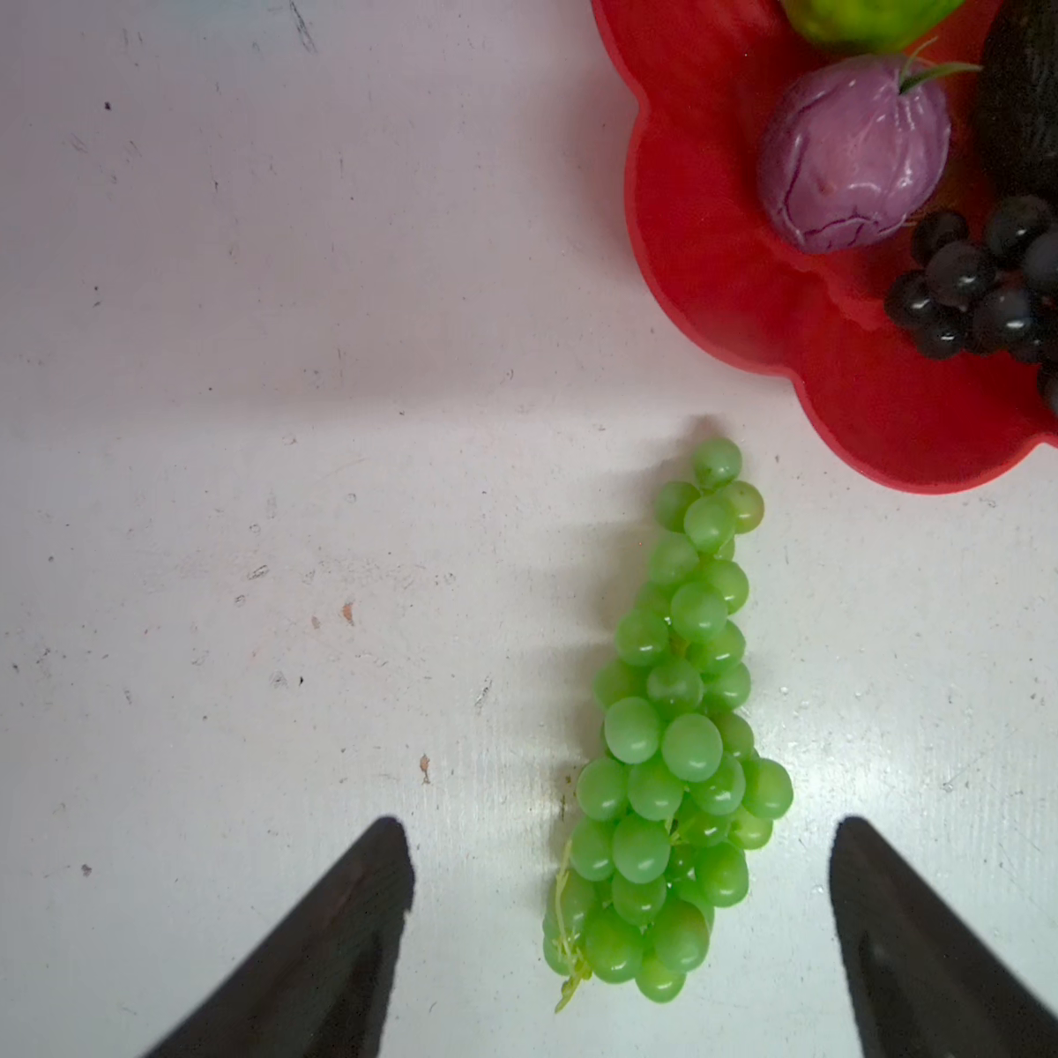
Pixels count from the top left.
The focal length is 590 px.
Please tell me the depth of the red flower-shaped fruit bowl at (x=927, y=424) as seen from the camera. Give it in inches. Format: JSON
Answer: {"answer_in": 8.1}
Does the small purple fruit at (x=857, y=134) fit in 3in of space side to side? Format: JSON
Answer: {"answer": true}
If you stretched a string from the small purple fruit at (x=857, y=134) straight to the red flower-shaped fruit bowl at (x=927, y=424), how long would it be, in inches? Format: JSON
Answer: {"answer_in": 3.5}
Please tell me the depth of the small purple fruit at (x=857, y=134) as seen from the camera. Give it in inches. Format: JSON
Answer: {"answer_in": 7.0}
